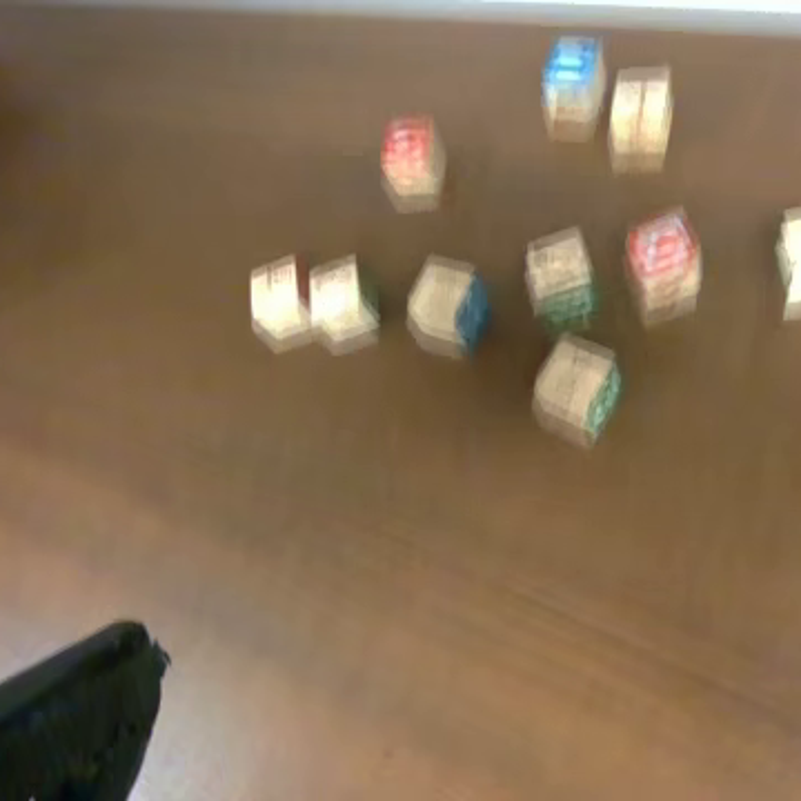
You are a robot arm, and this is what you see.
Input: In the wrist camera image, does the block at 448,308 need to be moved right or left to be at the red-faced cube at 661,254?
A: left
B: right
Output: B
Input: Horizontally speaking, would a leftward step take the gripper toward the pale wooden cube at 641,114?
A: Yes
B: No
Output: B
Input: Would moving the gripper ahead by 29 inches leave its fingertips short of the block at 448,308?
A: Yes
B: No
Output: B
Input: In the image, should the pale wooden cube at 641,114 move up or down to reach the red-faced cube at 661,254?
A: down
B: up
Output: A
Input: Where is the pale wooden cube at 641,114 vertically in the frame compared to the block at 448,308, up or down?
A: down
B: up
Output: B
